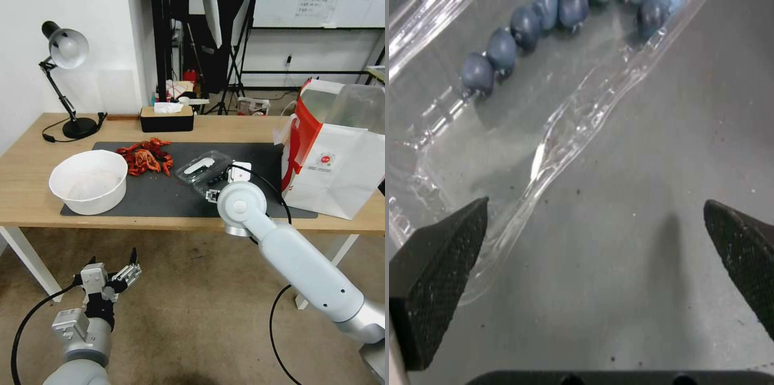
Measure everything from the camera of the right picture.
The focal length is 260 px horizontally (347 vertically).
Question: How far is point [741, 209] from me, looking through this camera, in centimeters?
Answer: approx. 14.1 centimeters

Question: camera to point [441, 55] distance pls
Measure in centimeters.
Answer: approx. 16.7 centimeters

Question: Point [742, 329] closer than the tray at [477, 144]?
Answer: yes

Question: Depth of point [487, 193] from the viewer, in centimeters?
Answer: approx. 14.0 centimeters

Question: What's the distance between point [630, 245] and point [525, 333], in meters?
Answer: approx. 0.061 meters

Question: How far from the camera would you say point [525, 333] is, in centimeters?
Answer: approx. 12.1 centimeters

